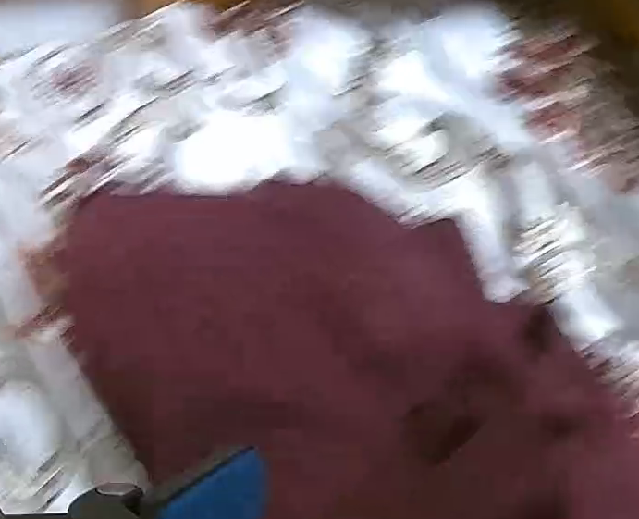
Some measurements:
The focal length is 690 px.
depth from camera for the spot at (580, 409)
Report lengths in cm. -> 32.1
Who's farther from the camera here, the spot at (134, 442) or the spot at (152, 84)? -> spot at (152, 84)
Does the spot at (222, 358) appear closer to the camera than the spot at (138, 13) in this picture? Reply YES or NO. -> YES
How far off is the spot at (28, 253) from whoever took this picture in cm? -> 32.5
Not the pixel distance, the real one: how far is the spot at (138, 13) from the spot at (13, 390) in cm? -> 35.1
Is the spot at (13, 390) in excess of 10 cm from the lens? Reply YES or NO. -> YES
